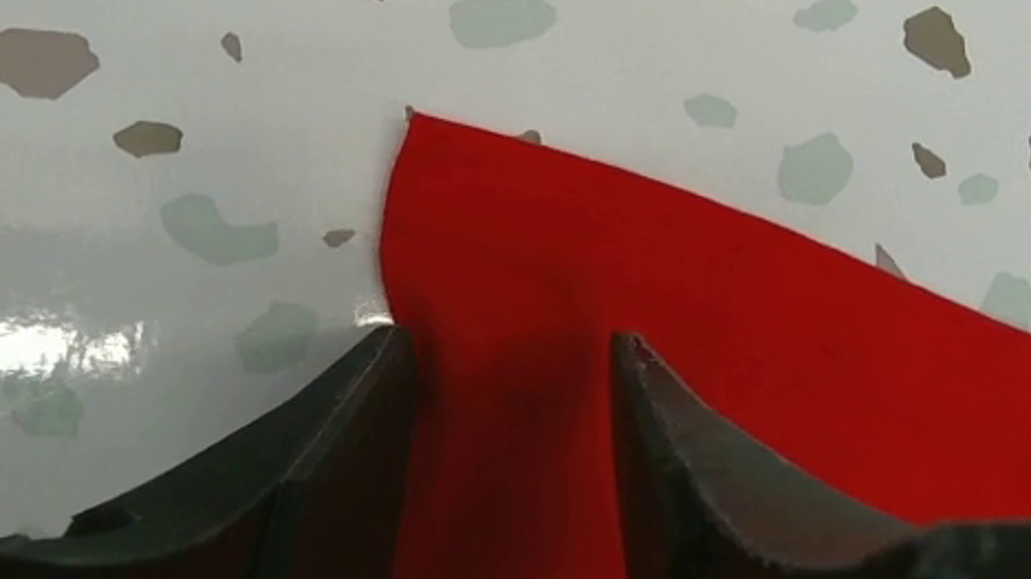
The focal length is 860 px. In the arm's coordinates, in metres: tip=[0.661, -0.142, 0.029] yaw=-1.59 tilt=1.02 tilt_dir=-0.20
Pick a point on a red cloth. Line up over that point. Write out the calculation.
Red cloth: at (525, 252)
Where the gripper would land: (499, 346)
Offset right in the picture ≈ 0.005 m
Offset up in the picture ≈ 0.017 m
Picture right, in the arm's axes = (cos(yaw), sin(yaw)) = (cos(-1.59), sin(-1.59)) = (-0.019, -1.000)
Picture up, in the arm's axes = (-sin(yaw), cos(yaw)) = (1.000, -0.019)
Move = offset right · picture right + offset up · picture up = 0.005 · (-0.019, -1.000) + 0.017 · (1.000, -0.019) = (0.017, -0.005) m
Goal = tip + move = (0.661, -0.142) + (0.017, -0.005) = (0.678, -0.147) m
Distance to move = √(0.017² + (-0.005)²) = 0.018 m
Lined up to begin with (within 0.02 m)? 0.018 < 0.02, so yes
